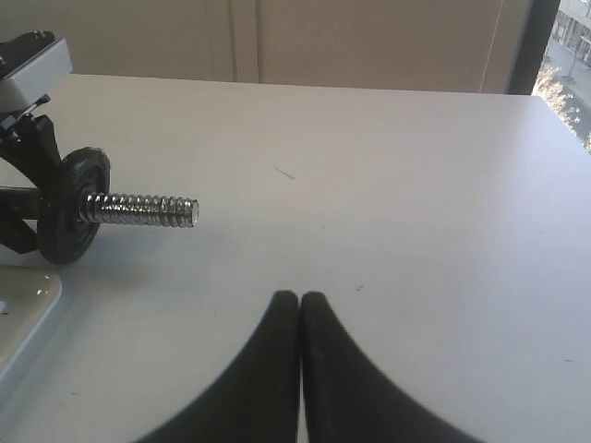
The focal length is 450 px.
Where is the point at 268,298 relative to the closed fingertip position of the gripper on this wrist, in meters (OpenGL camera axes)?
(-0.020, -0.033, -0.196)

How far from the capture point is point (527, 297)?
0.32 m

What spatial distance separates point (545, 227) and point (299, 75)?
614 mm

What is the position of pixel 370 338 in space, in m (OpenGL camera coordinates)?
(0.048, -0.086, -0.291)

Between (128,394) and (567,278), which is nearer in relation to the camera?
(128,394)

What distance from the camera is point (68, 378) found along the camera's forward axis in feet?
0.86

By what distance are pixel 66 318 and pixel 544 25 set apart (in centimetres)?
90.8

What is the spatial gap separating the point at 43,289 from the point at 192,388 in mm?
137

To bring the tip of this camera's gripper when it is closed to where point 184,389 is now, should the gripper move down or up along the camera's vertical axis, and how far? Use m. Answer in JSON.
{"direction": "down", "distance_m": 0.071}

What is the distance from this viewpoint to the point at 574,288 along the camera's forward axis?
0.33 metres

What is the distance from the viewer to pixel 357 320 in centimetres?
30.2

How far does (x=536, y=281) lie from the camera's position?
0.34 m

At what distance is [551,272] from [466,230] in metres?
0.07

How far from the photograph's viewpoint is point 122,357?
0.28m

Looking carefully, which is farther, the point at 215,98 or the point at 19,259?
the point at 215,98

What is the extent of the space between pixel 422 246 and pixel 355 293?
79mm

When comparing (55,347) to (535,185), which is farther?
(535,185)

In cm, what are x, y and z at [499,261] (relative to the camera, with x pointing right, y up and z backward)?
(15.7, -4.5, -35.3)

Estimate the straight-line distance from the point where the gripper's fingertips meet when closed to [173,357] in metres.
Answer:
0.18

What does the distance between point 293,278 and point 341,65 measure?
641mm

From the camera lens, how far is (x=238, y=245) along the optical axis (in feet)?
1.18

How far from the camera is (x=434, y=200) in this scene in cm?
41.9

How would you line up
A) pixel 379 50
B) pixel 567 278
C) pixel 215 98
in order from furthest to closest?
1. pixel 379 50
2. pixel 215 98
3. pixel 567 278

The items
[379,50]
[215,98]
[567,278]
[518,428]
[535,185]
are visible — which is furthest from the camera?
[379,50]

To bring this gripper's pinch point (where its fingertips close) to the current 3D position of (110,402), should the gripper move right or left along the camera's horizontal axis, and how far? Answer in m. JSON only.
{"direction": "left", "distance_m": 0.102}

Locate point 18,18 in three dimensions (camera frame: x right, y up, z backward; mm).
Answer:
(-535, 357, -891)

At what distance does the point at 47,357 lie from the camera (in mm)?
275
